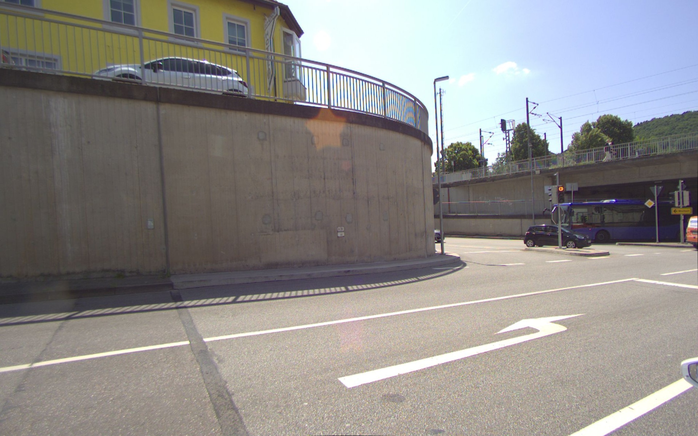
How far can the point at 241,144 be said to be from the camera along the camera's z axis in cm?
928

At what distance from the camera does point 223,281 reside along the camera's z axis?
800 cm

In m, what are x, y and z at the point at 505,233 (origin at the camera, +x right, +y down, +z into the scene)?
(14.87, 1.15, 34.66)

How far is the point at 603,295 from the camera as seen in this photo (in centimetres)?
725

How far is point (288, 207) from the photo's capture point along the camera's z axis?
9973 millimetres

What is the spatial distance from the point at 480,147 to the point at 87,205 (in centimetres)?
5136

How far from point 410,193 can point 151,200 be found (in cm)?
861

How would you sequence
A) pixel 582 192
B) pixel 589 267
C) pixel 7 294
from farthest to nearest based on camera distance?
pixel 582 192 > pixel 589 267 > pixel 7 294

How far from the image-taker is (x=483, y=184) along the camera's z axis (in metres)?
40.0

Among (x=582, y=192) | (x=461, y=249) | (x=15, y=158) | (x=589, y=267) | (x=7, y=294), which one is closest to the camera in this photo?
(x=7, y=294)

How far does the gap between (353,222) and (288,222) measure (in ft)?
7.00

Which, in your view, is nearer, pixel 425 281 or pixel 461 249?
pixel 425 281

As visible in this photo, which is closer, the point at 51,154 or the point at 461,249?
the point at 51,154

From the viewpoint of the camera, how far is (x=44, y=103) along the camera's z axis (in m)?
7.27

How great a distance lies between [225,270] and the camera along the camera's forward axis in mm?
9002

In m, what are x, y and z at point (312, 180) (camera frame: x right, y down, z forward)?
(-1.15, -1.13, 10.37)

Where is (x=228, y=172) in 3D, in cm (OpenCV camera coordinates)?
(-314, -119, 909)

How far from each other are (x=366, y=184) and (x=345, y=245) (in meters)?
2.08

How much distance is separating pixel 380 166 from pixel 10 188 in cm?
918

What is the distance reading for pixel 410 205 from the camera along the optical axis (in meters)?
13.3

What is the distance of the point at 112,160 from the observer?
7.79 metres

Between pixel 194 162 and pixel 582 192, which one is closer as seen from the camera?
pixel 194 162

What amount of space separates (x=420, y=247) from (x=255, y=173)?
7248 mm
